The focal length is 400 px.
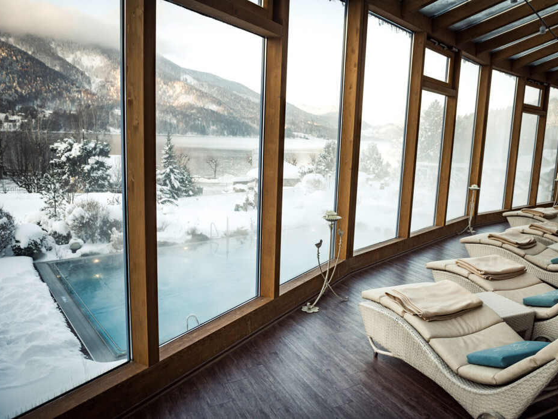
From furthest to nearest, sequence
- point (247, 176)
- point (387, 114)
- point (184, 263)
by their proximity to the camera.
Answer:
point (387, 114) → point (247, 176) → point (184, 263)

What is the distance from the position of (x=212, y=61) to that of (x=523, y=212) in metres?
5.95

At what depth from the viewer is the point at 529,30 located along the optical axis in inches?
238

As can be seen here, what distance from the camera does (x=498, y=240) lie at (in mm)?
4789

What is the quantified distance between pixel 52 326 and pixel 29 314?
14 cm

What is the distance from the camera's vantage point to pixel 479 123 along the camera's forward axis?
7340 millimetres

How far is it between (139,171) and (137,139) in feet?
0.60

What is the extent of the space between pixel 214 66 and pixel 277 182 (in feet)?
3.41

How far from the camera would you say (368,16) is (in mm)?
4560

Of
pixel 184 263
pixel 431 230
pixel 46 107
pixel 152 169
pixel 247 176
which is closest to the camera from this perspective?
pixel 46 107

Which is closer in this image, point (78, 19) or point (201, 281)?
point (78, 19)

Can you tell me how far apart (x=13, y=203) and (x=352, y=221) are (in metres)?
3.59

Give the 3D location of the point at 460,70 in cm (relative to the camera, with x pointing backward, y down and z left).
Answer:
(-657, -230, -301)

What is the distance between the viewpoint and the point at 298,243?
4.09m

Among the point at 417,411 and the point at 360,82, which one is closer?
the point at 417,411

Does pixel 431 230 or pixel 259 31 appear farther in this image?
pixel 431 230

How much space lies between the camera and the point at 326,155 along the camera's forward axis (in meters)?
4.39

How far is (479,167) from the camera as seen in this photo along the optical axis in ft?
24.6

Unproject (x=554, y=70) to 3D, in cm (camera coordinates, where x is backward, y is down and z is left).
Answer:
(-869, -303, -603)

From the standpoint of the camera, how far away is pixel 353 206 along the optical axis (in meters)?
4.72

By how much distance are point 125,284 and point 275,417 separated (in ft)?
3.96

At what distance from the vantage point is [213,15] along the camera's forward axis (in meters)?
2.78

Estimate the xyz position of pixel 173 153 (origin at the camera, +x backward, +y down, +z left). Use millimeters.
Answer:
(-2670, -373, 701)
